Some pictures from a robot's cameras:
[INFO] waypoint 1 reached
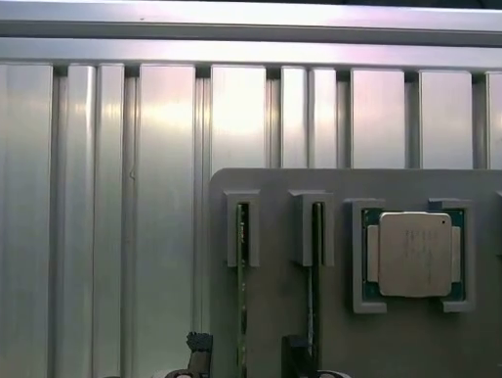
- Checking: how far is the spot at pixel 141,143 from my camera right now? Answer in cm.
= 21.2
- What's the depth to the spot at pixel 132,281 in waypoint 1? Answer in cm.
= 20.6
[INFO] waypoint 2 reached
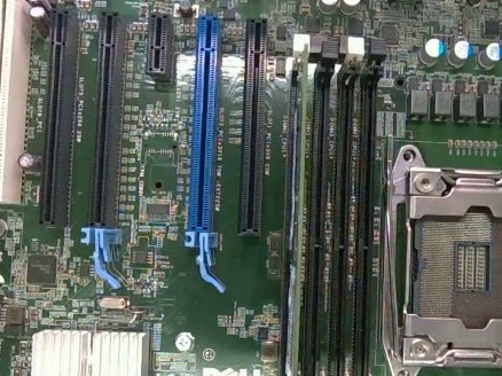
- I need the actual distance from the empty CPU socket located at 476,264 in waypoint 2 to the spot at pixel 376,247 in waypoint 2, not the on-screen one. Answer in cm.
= 4.4
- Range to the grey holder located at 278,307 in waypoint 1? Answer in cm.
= 20.4
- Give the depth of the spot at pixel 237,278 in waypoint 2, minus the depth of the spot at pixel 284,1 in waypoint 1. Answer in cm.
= -92.6
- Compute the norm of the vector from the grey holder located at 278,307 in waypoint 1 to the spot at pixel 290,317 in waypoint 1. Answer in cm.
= 0.8
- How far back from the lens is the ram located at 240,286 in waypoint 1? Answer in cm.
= 18.4
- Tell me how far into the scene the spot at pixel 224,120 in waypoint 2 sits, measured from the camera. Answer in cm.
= 20.1
